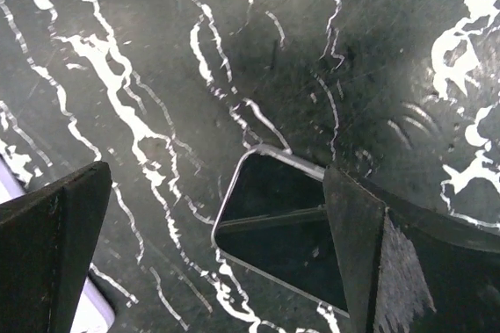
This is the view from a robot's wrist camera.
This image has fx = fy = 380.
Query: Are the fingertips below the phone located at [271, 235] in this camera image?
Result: no
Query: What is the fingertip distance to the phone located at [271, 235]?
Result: about 6.7 centimetres
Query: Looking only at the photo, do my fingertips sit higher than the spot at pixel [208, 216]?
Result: yes
